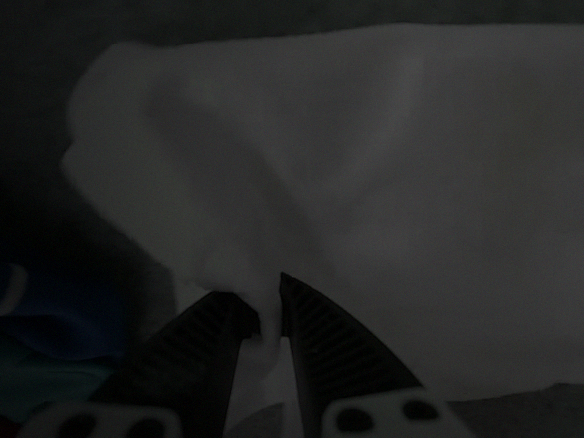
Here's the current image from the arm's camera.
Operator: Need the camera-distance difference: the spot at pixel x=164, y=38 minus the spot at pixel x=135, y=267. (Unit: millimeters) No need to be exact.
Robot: -39
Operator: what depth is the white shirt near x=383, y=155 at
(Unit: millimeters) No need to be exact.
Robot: 136
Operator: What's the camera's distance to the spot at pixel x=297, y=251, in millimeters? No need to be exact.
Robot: 144
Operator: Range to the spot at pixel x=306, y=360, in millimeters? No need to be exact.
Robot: 90
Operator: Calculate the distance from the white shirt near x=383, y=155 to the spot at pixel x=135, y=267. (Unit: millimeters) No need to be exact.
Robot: 99
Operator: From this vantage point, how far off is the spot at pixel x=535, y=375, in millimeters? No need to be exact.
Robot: 179
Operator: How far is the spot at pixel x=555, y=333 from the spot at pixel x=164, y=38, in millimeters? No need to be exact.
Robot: 180
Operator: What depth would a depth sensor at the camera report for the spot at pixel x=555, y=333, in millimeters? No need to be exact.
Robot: 168
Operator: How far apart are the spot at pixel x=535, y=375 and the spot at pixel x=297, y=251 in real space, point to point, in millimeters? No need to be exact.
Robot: 124
